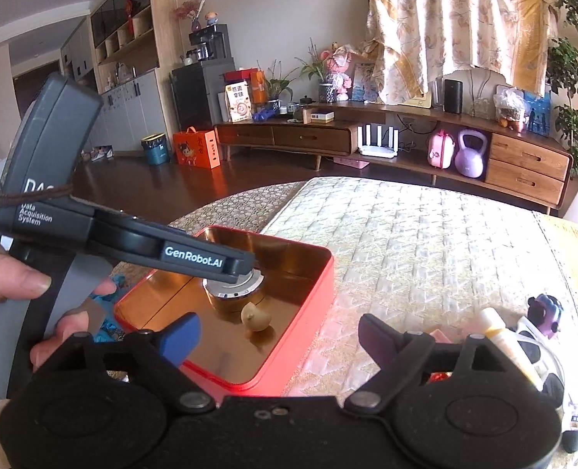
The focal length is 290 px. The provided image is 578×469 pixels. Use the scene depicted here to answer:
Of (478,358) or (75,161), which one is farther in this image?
(75,161)

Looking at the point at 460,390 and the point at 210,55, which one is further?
the point at 210,55

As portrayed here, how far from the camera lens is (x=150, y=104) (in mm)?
2501

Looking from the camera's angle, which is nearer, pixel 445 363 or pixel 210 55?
pixel 445 363

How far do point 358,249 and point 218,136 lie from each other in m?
2.114

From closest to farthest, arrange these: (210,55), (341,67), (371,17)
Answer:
1. (371,17)
2. (341,67)
3. (210,55)

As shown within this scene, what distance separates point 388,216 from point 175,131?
2656mm

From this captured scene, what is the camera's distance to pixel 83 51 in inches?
108.82

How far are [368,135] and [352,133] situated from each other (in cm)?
13.0

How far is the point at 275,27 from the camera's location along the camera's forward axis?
1.792m

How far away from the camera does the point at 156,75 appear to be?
7.390ft

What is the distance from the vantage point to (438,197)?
51.6 centimetres

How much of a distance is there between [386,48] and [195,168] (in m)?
1.748

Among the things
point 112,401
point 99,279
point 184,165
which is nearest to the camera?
point 112,401

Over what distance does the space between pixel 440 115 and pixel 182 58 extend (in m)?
2.334

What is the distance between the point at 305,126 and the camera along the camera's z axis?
1.780 meters

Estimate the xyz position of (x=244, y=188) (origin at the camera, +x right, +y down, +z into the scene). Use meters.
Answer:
(-0.286, -0.293, 1.821)

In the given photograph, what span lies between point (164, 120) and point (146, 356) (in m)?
2.937

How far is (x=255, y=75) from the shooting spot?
2.040 meters

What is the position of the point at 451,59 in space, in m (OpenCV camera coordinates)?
(0.926, -1.012, 1.224)

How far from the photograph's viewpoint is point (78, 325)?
12.9cm

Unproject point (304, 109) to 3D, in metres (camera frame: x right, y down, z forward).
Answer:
(0.100, -0.807, 1.741)

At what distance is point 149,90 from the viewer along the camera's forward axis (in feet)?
7.897
